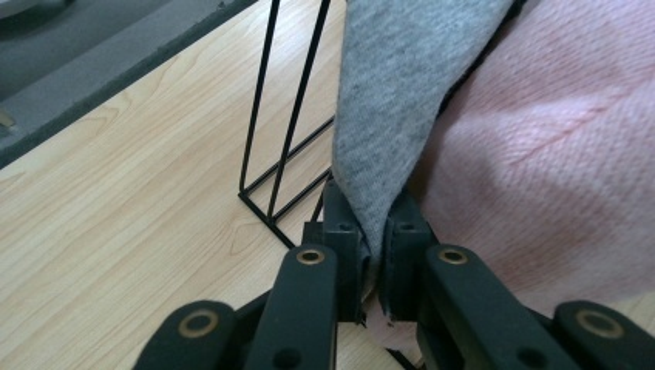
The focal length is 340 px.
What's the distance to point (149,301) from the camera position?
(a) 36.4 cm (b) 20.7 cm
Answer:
b
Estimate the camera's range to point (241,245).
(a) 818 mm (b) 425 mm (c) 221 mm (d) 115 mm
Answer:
c
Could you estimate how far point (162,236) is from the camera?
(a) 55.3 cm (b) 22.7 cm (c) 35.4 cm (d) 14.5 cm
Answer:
b
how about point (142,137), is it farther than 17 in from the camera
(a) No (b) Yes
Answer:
a
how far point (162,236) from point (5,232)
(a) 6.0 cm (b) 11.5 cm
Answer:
b
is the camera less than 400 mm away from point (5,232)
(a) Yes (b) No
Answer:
a
